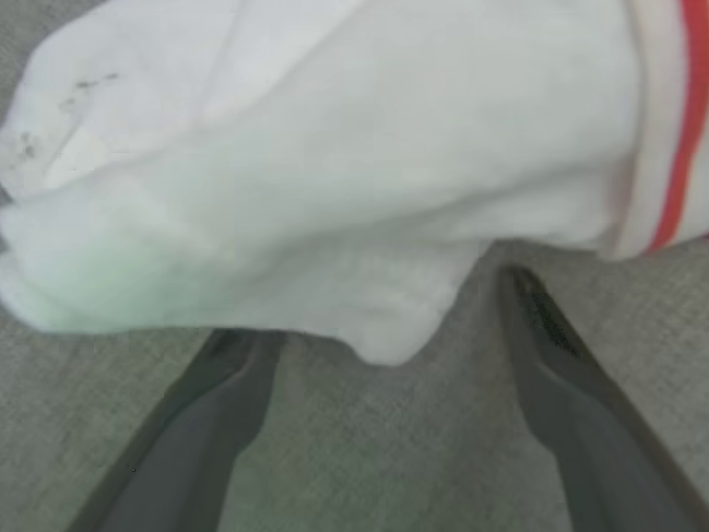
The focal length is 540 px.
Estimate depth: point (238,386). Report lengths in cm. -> 7.8
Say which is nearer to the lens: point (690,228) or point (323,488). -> point (690,228)
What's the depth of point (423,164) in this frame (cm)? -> 6.1
